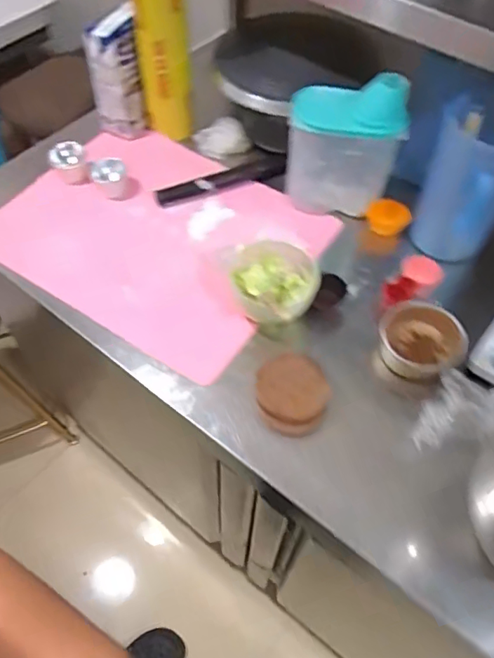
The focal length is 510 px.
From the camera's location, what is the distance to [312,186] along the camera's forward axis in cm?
92.8

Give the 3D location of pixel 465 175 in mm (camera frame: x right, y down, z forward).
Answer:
(304, -208, 765)

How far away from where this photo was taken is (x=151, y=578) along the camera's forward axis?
136.5 cm

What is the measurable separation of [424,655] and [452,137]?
0.99 metres

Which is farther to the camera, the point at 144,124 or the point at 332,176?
the point at 144,124

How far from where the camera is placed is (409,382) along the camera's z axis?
2.340 ft

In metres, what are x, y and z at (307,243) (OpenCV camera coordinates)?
(0.098, -0.134, 0.874)

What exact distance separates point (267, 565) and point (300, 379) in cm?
51.0

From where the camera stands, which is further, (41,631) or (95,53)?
(95,53)

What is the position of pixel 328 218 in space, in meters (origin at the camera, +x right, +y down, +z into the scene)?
(0.141, -0.185, 0.935)

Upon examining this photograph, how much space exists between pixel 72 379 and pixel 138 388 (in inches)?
10.58

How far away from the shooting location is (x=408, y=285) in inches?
31.36

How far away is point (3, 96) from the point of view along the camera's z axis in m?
1.54

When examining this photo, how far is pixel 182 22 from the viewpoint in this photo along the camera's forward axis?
0.91 metres

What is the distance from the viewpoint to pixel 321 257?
2.816 ft

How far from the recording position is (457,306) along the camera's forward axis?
90.4 centimetres

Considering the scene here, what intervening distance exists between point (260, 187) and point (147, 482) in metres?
0.92

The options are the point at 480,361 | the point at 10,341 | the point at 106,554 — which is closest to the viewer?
the point at 480,361

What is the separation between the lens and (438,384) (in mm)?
698

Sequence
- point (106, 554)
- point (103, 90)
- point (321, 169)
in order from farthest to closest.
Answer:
1. point (106, 554)
2. point (103, 90)
3. point (321, 169)

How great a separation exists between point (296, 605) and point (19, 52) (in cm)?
164.6

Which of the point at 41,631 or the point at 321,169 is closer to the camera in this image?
the point at 41,631

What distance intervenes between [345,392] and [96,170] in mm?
595
